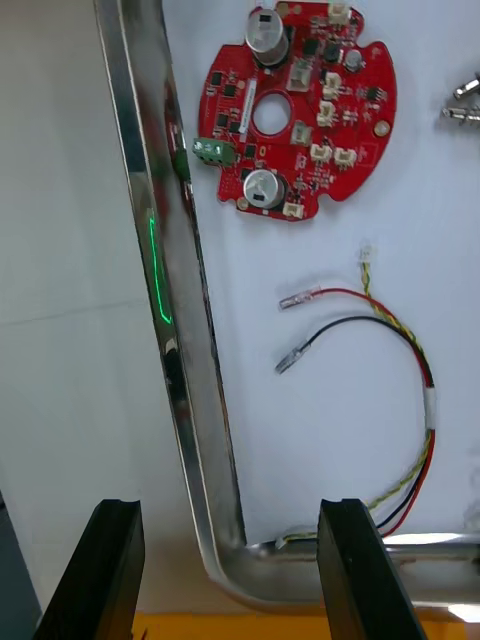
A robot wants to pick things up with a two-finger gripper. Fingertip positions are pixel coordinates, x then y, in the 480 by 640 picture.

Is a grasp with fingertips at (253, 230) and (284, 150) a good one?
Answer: Yes

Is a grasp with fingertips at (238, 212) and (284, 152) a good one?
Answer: Yes

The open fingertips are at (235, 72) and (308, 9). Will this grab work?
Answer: Yes

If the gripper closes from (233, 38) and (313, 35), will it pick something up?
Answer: Yes

